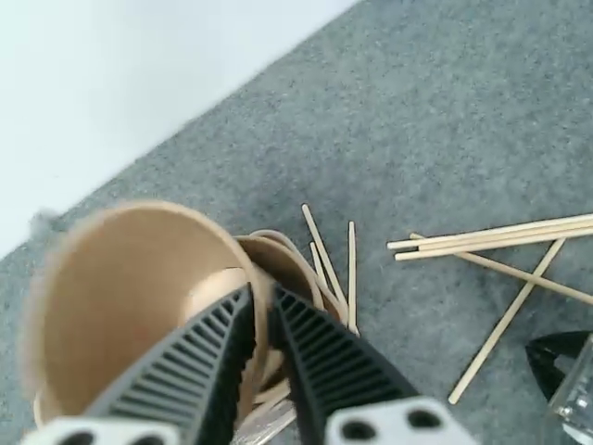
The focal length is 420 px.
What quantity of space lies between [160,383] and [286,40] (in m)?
0.50

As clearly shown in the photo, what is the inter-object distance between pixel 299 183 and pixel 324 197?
1.17 inches

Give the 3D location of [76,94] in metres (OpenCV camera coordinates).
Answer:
(-0.199, -0.119, 0.382)

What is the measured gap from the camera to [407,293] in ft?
1.16

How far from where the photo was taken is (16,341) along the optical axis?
0.40 m

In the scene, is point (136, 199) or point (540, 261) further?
point (136, 199)

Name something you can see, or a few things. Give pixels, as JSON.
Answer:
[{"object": "paper cup", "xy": [121, 297]}]

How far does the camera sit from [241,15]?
44.9 centimetres

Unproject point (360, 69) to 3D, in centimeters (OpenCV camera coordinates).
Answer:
(7.2, -17.2, 46.5)

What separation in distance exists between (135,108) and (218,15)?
5.04 inches

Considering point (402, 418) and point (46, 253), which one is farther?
point (46, 253)

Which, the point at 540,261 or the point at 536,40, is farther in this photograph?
the point at 536,40

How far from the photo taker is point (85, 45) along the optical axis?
0.36m

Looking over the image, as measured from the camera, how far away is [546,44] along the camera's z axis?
441 mm

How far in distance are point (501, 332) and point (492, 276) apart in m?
0.04

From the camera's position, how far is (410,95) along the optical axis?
1.431 feet

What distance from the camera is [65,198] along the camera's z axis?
445mm

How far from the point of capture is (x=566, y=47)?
0.44 metres
